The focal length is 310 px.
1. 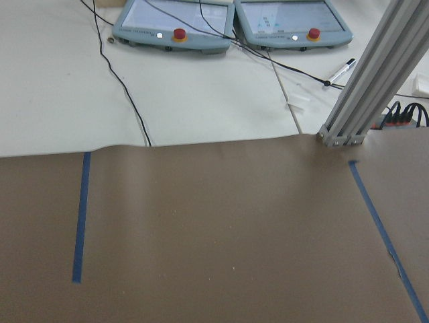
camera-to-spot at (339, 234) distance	42.2 cm
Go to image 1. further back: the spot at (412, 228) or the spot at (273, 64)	the spot at (273, 64)
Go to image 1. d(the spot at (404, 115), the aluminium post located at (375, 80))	32.6 cm
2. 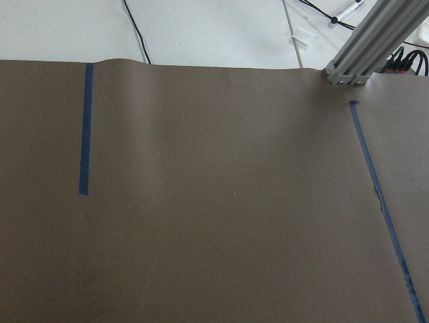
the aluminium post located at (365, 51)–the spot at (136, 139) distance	34.6 cm
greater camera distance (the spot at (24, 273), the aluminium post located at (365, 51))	the aluminium post located at (365, 51)
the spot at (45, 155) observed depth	37.6 cm
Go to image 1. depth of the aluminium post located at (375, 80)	40.3 cm
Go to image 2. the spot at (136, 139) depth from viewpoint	40.8 cm
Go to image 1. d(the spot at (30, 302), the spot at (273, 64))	70.0 cm
